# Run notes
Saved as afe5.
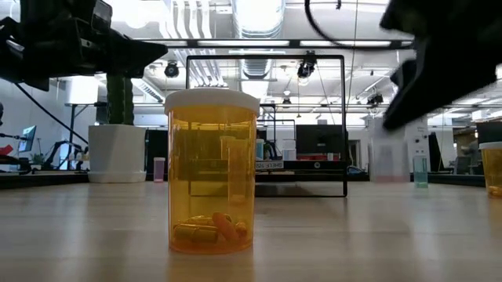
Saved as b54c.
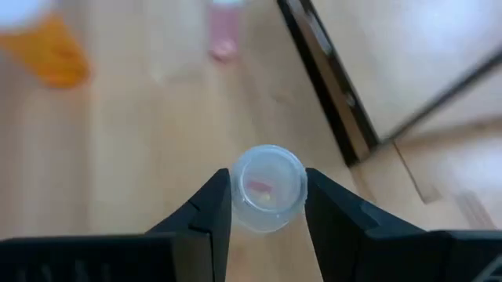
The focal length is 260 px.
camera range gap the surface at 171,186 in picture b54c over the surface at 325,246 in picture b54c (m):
0.092
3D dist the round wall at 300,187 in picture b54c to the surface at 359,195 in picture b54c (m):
0.101
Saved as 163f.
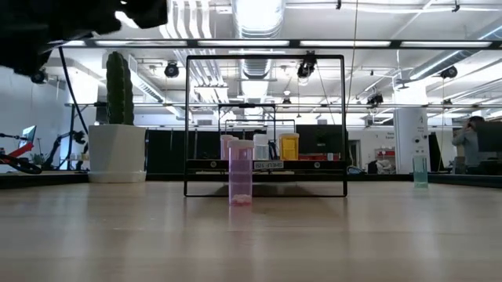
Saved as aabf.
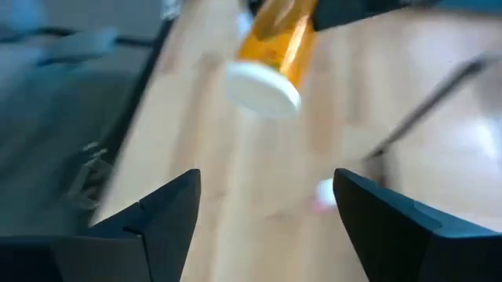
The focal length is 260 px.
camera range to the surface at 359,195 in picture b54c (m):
0.183
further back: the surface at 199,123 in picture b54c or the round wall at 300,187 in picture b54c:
surface at 199,123 in picture b54c
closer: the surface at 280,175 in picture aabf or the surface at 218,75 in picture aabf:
surface at 280,175 in picture aabf
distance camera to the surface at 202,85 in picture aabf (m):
0.364
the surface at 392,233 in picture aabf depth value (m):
0.073
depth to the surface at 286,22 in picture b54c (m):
0.246
